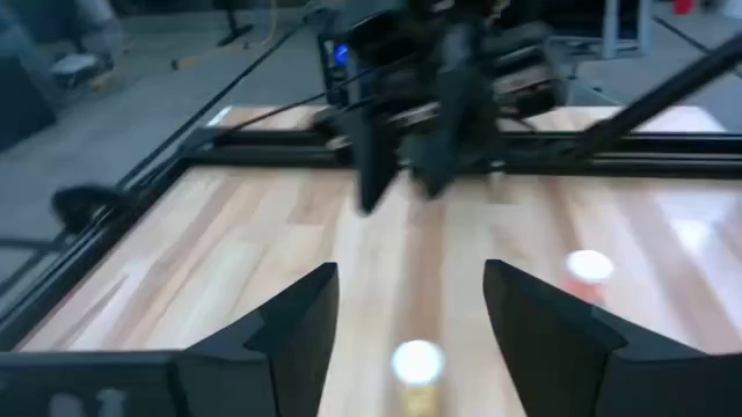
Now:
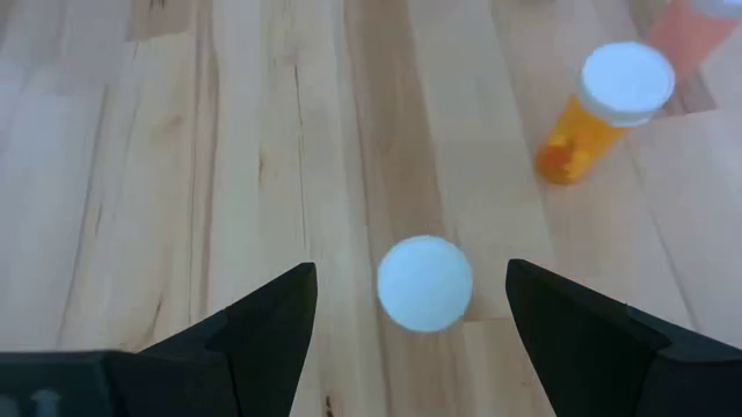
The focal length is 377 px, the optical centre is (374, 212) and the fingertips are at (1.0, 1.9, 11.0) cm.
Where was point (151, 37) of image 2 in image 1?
[298, 224]
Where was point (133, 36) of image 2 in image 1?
[290, 221]
